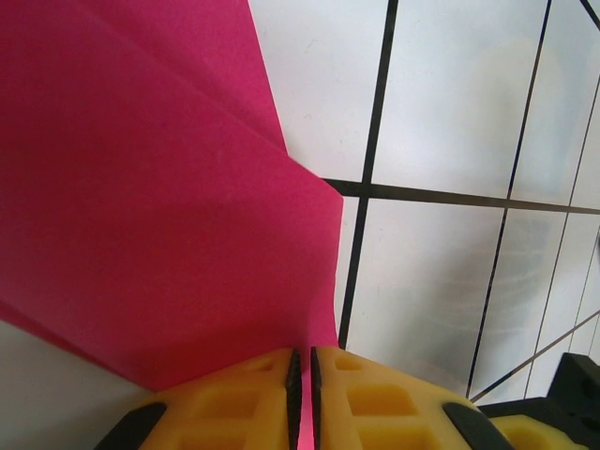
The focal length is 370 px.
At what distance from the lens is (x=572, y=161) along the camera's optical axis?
21.6 centimetres

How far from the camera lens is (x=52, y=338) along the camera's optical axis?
0.057 meters

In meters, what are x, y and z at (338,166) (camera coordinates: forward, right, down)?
(0.092, 0.010, -0.015)

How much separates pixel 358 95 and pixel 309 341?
0.208 ft

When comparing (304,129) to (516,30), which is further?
(516,30)

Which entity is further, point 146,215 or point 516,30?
point 516,30

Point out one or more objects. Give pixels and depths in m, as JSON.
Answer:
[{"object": "paper", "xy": [160, 216], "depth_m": 0.063}]

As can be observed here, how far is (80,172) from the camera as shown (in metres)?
0.053

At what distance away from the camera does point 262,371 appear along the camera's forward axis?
0.076m

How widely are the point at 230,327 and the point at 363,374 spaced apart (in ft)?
0.094

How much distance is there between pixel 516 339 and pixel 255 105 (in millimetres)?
216

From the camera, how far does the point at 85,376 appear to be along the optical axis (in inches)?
2.47

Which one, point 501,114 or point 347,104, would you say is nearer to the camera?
point 347,104

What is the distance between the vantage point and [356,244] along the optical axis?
103mm

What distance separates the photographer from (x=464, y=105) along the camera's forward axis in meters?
0.125

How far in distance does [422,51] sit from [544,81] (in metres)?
0.099

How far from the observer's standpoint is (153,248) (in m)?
0.063

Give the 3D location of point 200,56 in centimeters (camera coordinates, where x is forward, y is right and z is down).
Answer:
(6.2, -1.7, -2.9)
